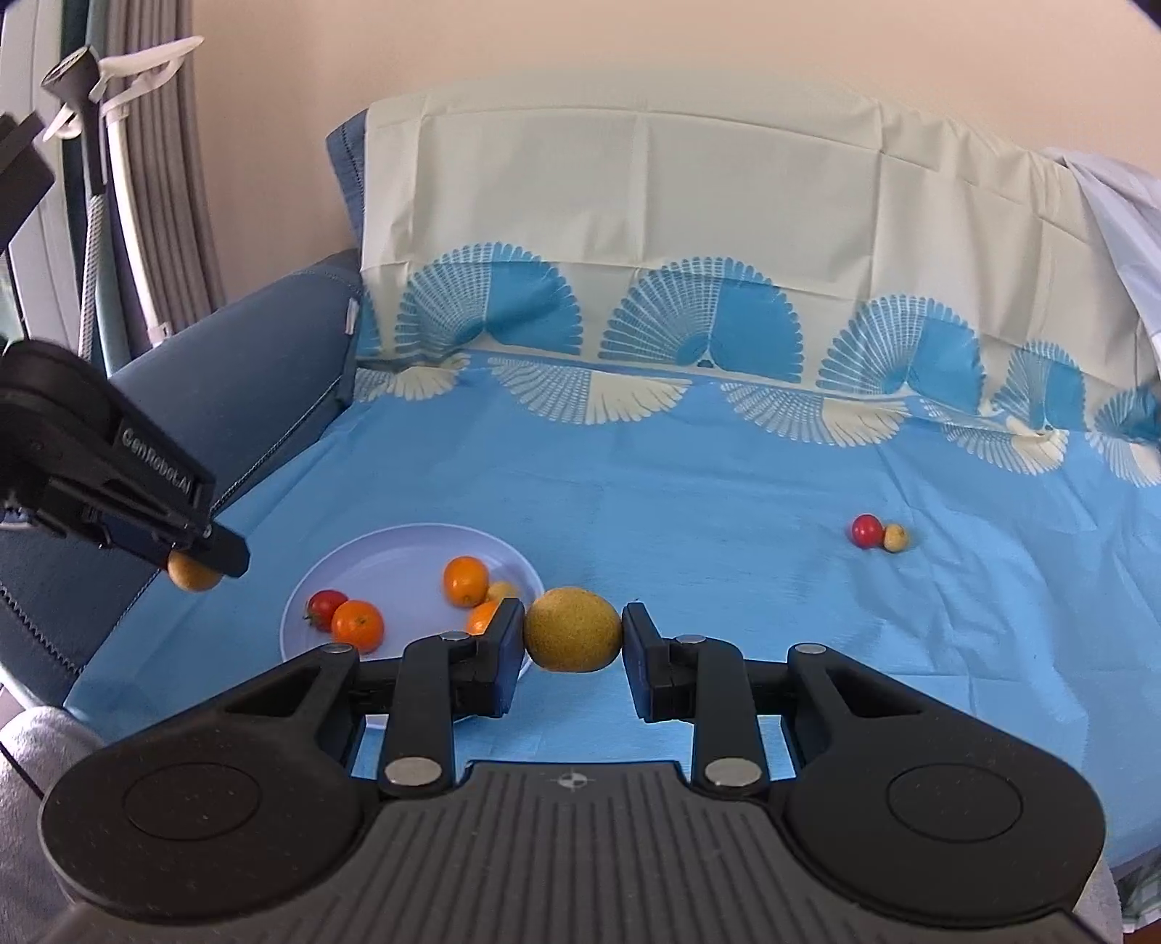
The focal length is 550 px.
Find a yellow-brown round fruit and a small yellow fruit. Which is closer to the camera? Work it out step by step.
Yellow-brown round fruit: pixel (570, 627), depth ≈ 12.6 cm
Small yellow fruit: pixel (897, 539), depth ≈ 43.5 cm
Depths: 12.6 < 43.5
Closer: yellow-brown round fruit
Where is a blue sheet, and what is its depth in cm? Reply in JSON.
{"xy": [1022, 608], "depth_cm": 35.7}
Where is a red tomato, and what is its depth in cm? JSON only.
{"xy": [320, 608], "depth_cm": 35.9}
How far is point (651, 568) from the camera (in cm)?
43.6
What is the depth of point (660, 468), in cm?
54.9
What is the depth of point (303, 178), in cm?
79.4
